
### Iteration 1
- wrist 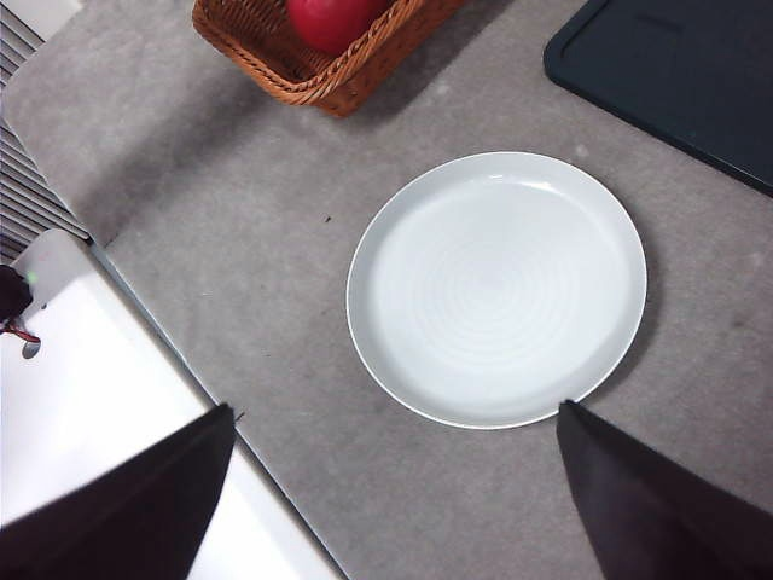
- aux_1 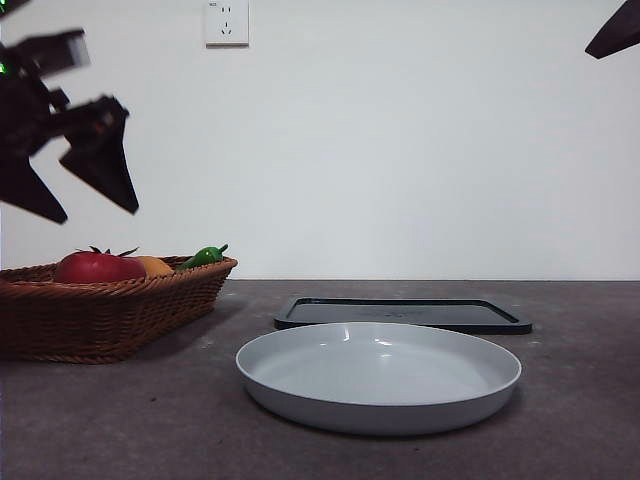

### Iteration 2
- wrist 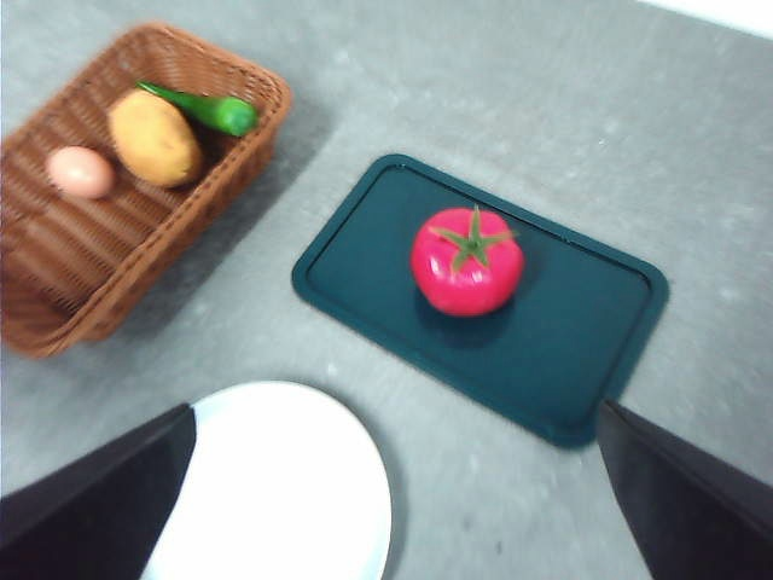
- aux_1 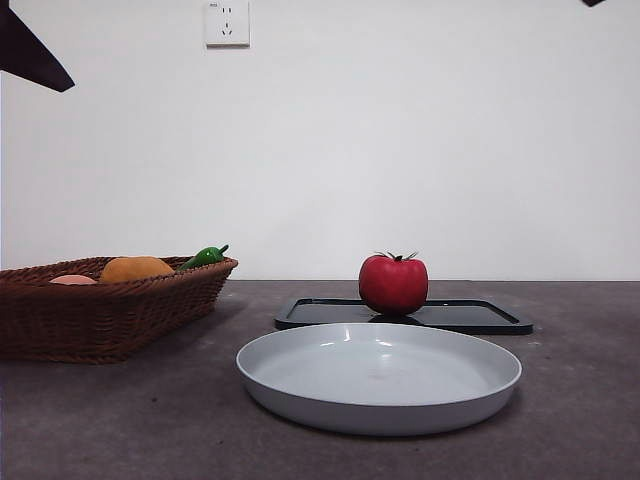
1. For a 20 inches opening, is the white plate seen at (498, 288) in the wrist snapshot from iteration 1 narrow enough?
yes
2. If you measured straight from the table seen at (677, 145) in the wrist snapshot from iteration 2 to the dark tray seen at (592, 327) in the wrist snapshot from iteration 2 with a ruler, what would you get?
approximately 7.6 inches
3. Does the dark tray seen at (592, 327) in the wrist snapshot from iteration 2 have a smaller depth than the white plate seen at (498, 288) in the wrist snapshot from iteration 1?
no
